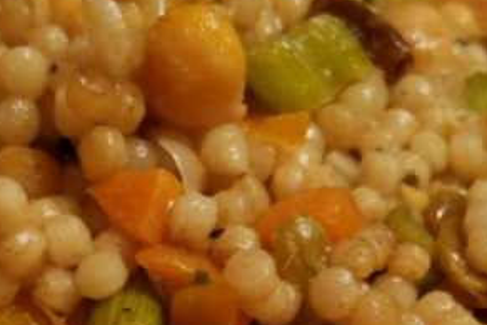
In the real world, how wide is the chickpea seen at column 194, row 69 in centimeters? Around 1.0 centimeters across.
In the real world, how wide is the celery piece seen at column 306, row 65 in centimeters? Around 0.9 centimeters across.
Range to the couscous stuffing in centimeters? The depth is 17.6 centimeters.
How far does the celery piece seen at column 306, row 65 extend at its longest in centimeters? close to 1.2 centimeters
